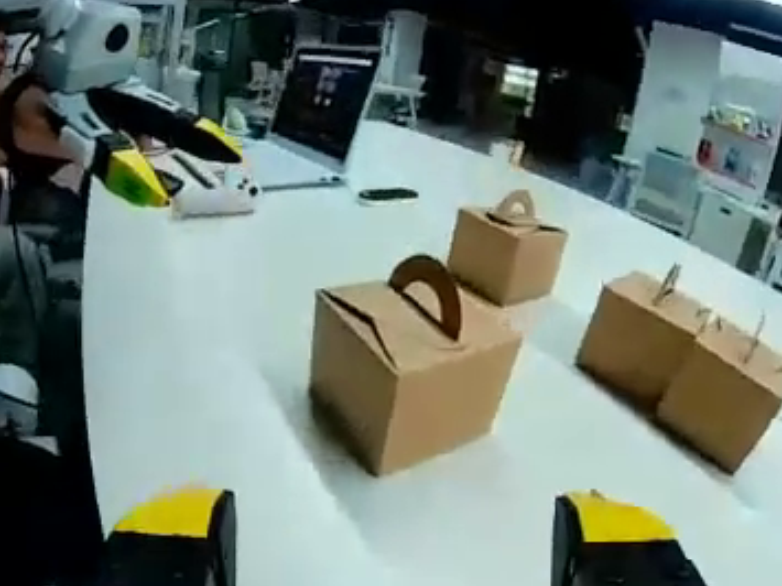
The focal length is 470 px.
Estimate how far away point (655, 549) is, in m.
0.07
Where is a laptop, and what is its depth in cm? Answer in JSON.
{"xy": [318, 113], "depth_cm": 90.0}
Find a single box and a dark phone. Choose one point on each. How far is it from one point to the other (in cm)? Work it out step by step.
Single box: pixel (509, 247), depth ≈ 47.5 cm
Dark phone: pixel (388, 194), depth ≈ 79.1 cm
Difference in the image plane ≈ 17.1 cm
Depth difference = 79.1 - 47.5 = 31.6 cm
Distance = sqrt(difference in the image plane^2 + depth difference^2) = sqrt(17.1^2 + 31.6^2) = 35.9 cm
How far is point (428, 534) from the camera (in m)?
0.23
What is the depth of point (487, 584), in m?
0.20
